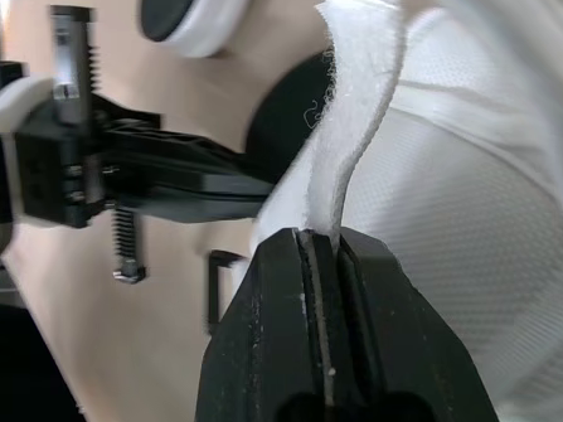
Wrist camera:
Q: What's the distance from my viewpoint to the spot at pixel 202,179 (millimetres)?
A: 176 millimetres.
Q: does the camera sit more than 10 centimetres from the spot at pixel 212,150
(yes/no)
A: Yes.
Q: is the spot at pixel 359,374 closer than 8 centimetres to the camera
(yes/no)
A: Yes.
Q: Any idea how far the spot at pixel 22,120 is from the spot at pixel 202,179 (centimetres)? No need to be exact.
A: 7 centimetres.
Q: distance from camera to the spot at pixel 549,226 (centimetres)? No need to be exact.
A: 9 centimetres.
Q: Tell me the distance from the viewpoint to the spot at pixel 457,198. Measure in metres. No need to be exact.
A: 0.11 metres.
